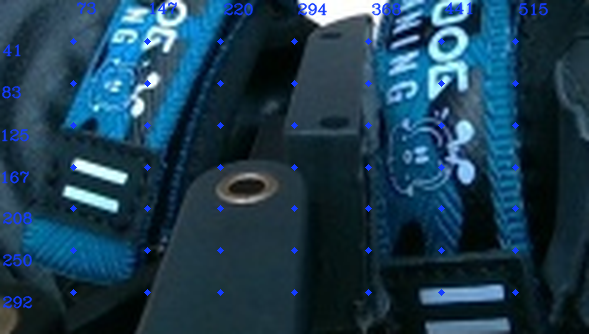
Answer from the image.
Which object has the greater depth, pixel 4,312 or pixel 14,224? Pixel 14,224.
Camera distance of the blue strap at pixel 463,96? 8.0 cm.
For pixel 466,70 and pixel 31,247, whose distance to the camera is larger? Pixel 31,247.
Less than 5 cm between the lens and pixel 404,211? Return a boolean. False
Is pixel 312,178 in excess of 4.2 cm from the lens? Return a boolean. True
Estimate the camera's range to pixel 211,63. 10.2 cm.
